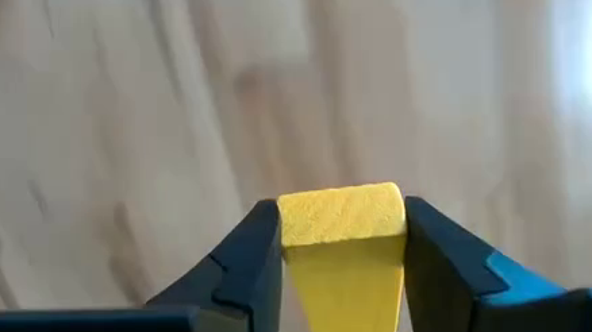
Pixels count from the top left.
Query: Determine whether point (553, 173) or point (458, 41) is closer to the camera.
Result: point (458, 41)
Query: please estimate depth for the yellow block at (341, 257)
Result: 3.9 inches
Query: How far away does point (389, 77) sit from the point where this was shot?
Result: 7.4 inches
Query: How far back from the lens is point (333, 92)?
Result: 7.2 inches
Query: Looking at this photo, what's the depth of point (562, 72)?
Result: 8.5 inches
